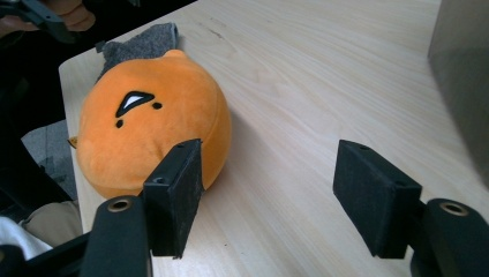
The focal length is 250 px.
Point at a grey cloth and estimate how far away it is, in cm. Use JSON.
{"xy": [157, 40], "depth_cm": 37.4}
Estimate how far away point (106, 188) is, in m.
0.166
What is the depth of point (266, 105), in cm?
28.6
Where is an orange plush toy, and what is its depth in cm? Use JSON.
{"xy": [155, 106], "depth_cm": 16.3}
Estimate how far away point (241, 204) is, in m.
0.211
